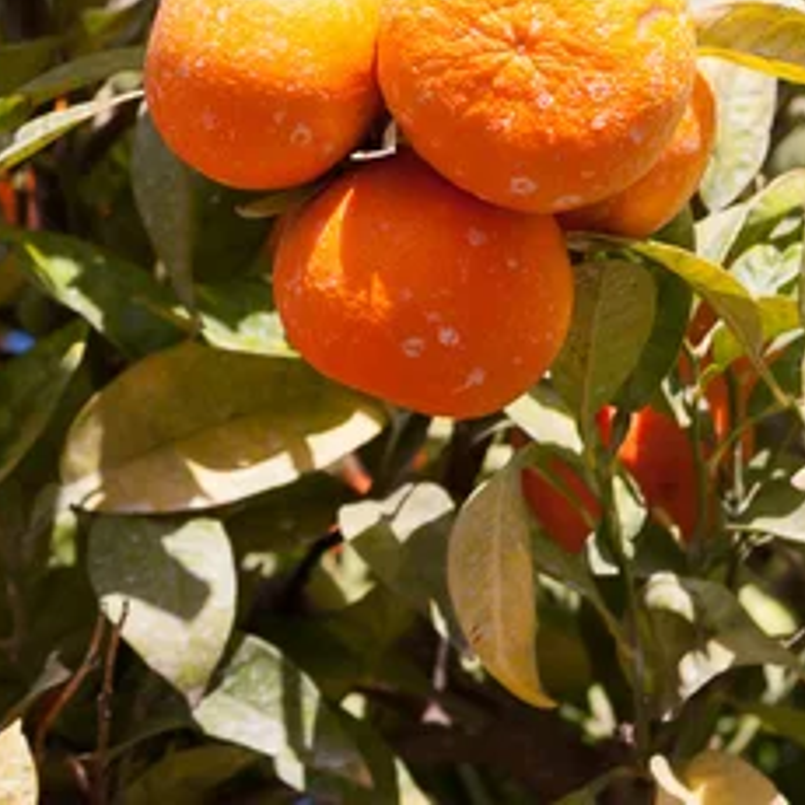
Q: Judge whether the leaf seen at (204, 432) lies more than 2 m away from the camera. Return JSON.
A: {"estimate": false}
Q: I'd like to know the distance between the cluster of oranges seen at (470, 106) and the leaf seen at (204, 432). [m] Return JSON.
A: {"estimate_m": 0.165}
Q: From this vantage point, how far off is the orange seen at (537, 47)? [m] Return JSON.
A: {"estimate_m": 0.780}
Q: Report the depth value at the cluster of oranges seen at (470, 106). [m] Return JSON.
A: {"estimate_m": 0.785}
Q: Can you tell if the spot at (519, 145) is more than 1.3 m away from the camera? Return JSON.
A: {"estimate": false}
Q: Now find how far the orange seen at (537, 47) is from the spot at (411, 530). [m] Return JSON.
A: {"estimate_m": 0.177}
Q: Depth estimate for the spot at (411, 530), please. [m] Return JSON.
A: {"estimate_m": 0.916}
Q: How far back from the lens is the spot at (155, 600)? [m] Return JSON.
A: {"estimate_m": 0.896}
